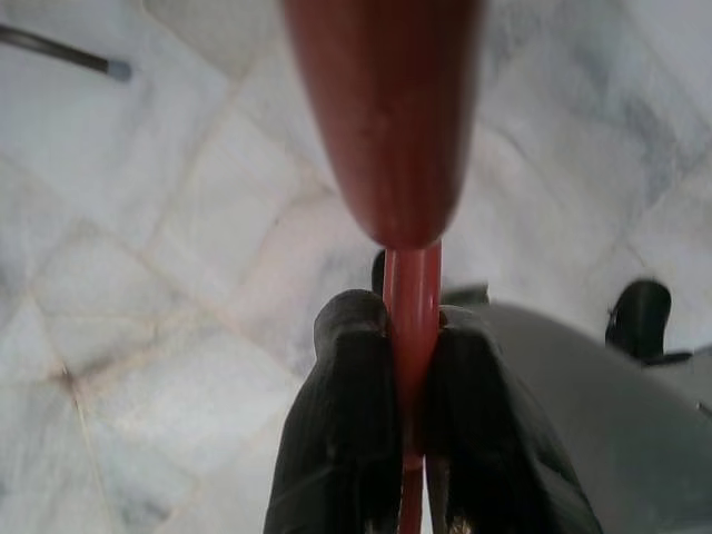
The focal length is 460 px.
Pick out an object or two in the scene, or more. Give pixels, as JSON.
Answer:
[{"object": "red hanger", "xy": [383, 112]}]

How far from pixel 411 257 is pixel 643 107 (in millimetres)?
704

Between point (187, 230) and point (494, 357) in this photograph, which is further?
point (187, 230)

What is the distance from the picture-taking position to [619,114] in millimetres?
625

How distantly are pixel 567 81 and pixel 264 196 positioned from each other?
0.45m

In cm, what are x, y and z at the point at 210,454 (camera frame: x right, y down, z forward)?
(-23.1, 28.9, 69.2)

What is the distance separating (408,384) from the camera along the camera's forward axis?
0.07 metres

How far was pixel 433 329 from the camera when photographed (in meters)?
0.08

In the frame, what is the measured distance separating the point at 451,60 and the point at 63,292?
755 millimetres

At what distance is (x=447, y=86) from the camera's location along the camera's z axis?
0.320 feet

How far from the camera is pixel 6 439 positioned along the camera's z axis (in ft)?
2.31

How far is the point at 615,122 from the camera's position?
0.63 m

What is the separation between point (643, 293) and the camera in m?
0.64

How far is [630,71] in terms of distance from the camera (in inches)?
24.41

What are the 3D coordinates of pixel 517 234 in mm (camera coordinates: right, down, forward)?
(222, -46, 641)

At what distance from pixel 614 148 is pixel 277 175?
47.4cm

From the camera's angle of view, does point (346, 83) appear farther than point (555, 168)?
No
